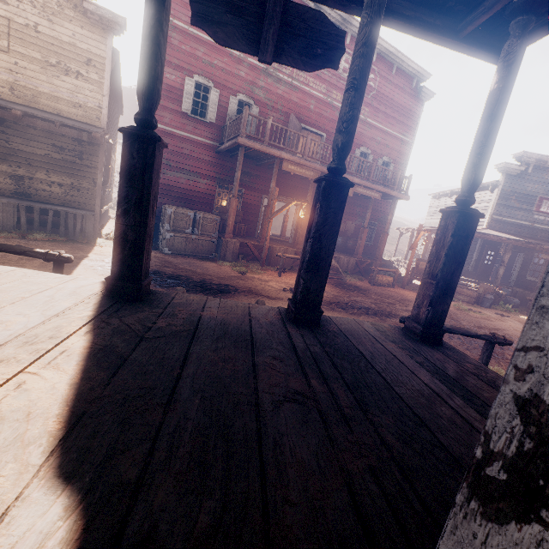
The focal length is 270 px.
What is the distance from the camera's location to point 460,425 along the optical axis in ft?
6.03

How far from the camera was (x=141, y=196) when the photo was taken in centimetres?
268

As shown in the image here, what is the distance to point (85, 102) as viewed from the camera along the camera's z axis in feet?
34.1

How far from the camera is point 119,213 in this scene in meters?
2.69

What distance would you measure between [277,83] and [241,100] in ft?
7.05

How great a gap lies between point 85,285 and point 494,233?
19.5 meters

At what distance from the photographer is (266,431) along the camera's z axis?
4.72 ft

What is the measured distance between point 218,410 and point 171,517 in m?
0.57

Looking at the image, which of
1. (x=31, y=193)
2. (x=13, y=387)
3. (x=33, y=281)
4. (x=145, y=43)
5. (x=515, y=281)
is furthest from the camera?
(x=515, y=281)

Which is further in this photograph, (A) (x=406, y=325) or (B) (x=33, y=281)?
(A) (x=406, y=325)

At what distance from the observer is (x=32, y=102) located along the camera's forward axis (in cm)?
977

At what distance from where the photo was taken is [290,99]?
14.0 m

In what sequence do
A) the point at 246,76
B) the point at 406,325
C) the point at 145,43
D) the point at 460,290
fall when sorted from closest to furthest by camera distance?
the point at 145,43 → the point at 406,325 → the point at 246,76 → the point at 460,290

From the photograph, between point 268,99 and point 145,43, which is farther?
point 268,99

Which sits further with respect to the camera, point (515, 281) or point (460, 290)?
point (515, 281)

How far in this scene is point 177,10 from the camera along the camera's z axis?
11031 millimetres

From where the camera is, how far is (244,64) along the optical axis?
1265cm

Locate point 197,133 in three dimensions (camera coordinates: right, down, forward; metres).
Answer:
(-3.50, -6.43, 12.50)

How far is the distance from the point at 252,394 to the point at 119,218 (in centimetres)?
214

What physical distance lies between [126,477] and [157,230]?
43.1 feet

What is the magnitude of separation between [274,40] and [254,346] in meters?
3.41

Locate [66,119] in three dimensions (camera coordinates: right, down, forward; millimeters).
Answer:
(-7134, -5310, 9414)

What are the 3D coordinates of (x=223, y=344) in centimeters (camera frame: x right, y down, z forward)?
(-43, 58, 229)
